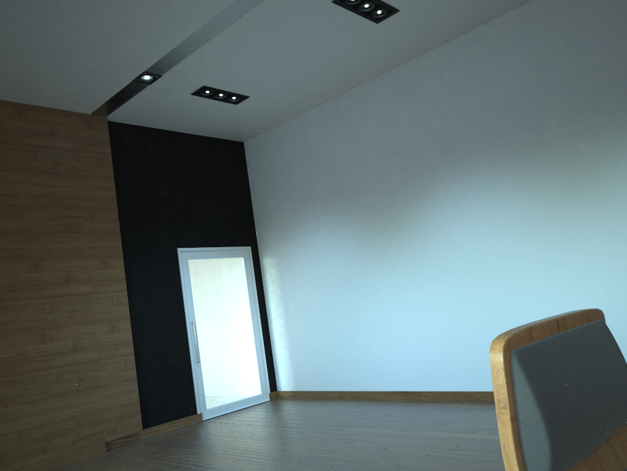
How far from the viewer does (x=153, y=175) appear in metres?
6.77

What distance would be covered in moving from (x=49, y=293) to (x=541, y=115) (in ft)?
16.8

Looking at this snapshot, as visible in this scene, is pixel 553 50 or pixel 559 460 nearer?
pixel 559 460

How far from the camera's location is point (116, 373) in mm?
5909

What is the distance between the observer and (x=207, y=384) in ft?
22.5

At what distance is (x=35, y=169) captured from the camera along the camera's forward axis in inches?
222

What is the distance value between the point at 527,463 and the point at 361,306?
588cm

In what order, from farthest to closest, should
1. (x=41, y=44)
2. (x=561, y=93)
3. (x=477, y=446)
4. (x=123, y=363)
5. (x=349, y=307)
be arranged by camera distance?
(x=349, y=307)
(x=123, y=363)
(x=561, y=93)
(x=41, y=44)
(x=477, y=446)

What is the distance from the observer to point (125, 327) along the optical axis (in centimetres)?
607

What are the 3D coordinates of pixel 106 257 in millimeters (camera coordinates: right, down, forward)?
(-2303, -30, 6045)

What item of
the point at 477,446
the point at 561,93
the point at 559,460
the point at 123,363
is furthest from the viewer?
the point at 123,363

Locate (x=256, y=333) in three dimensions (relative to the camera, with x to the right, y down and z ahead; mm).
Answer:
(-788, 1019, 7547)

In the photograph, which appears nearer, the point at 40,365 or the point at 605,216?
the point at 605,216

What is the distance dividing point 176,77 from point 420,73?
260 centimetres

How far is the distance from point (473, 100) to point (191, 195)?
12.1 ft

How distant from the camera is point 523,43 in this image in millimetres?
5125

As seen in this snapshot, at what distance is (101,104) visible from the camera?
5.97 m

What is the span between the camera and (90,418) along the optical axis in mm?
5639

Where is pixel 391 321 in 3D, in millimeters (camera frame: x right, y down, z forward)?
(903, 705, 6271)

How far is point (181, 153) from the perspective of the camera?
23.4 feet

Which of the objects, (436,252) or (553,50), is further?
(436,252)

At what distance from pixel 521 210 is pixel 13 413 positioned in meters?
5.20

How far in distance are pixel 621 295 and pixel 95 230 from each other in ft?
17.3
